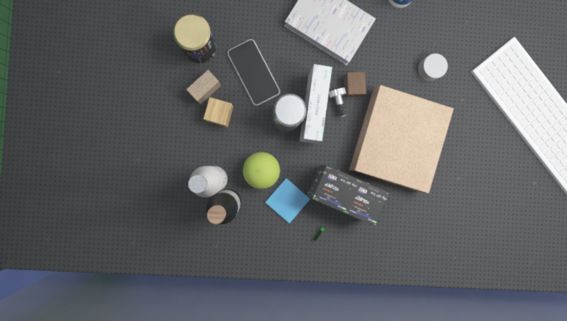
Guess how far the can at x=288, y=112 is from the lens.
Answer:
About 78.0 centimetres from the camera.
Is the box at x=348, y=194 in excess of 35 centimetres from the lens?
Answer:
Yes.
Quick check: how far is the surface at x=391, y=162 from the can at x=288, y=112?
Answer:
About 25.9 centimetres.
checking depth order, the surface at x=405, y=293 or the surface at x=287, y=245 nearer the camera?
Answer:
The surface at x=287, y=245 is closer to the camera.
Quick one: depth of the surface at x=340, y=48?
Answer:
The camera is 88.1 centimetres from the surface at x=340, y=48.
